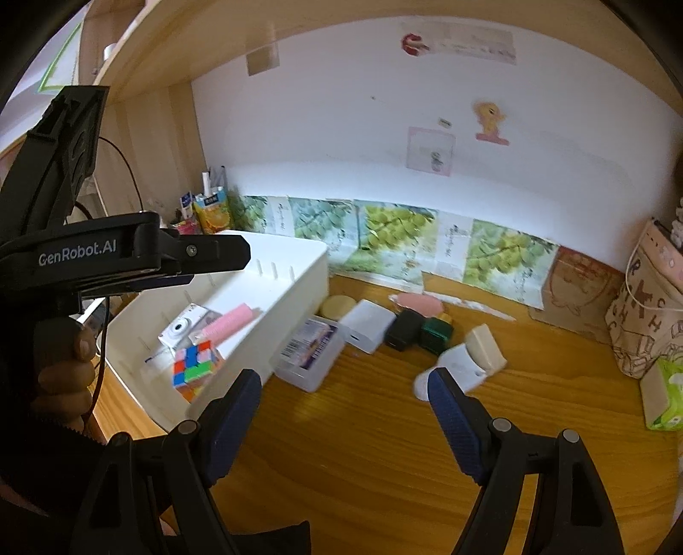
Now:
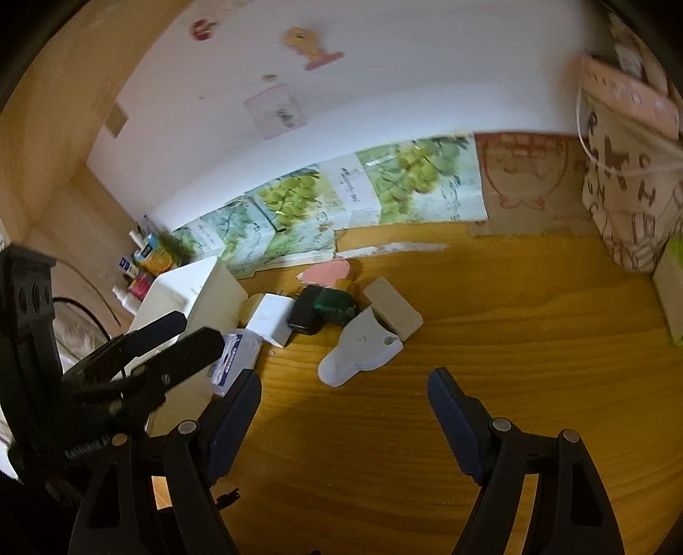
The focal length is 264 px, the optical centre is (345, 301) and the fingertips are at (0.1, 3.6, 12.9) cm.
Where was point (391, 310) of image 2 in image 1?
[490, 352]
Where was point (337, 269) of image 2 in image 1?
[433, 304]
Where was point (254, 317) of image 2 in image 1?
[350, 316]
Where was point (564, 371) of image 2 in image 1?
[579, 424]
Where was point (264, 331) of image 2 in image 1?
[367, 332]
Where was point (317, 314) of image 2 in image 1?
[419, 335]
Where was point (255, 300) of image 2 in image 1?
[345, 301]
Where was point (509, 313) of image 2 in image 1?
[551, 378]
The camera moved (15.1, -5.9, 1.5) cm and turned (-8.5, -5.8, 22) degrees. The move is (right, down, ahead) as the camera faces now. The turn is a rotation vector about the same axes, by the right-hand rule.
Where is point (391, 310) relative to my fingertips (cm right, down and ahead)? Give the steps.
Match in image 1: (490, 352)
Lens distortion: too large to triangulate
Depth by eye ~ 23.4 cm
Right of the camera = (x - centre x) * depth / focal length = (391 - 345) * 23.4 / 264 = 4.1 cm
Down from the camera = (y - centre y) * depth / focal length = (310 - 301) * 23.4 / 264 = 0.8 cm
Offset = (right, down, depth) - fingertips = (4.1, 0.8, 23.4) - (0.1, 3.6, 12.9) = (4.0, -2.8, 10.5) cm
Would closing now pinch that exact spot? no
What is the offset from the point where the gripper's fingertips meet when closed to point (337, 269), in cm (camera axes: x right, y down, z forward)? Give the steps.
Match in image 1: (433, 304)
Lens distortion: small
Without the rotation = (433, 304) rotated by (8.5, 5.8, -22) degrees = (452, 224)
Disparity in x = 452 - 337 = 115 px
Pixels from centre = 452 - 345 = 107 px
Depth = (focal length * move right - pixels from centre * move ahead) / disparity = (264 * 15.1 - 107 * 1.5) / 115 = (3986.4 - 160.5) / 115 = 3825.9 / 115 = 33.3 cm
Right of the camera ~ -1.0 cm
Down from the camera ~ -4.2 cm
Offset = (right, down, depth) - fingertips = (-1.0, -4.2, 33.3) - (0.1, 3.6, 12.9) = (-1.1, -7.8, 20.4) cm
Would closing now pinch that exact spot? no
